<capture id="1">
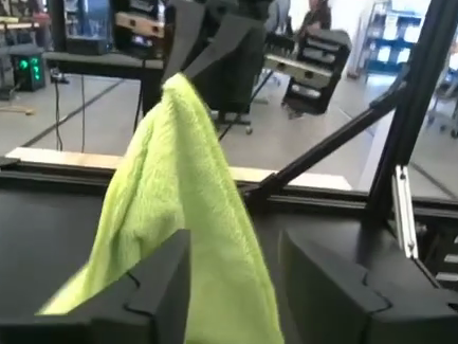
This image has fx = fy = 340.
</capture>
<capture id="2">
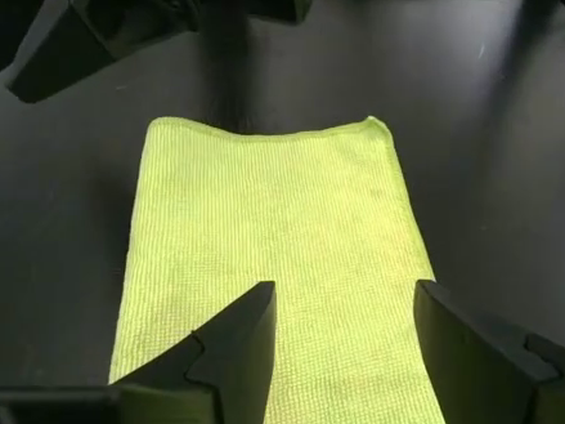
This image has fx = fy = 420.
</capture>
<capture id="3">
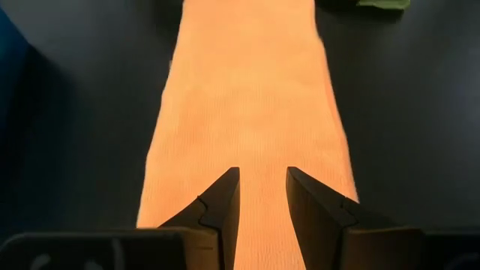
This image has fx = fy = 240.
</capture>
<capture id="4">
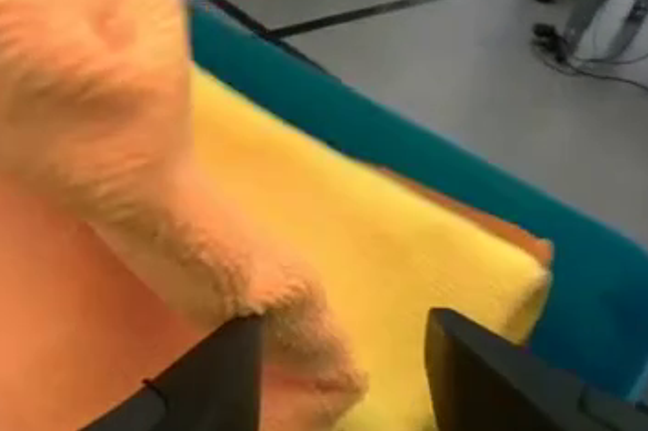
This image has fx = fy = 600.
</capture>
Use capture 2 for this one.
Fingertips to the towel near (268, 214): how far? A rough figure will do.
5 in
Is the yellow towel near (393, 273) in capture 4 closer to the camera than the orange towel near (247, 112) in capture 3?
yep
